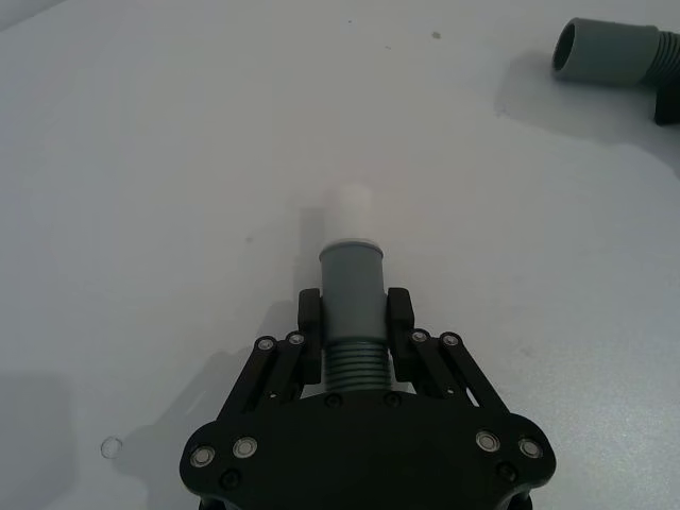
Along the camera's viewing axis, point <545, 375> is 0.161 m out.
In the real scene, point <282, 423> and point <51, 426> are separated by 0.107 m, point to point.
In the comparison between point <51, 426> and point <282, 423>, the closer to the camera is point <282, 423>.
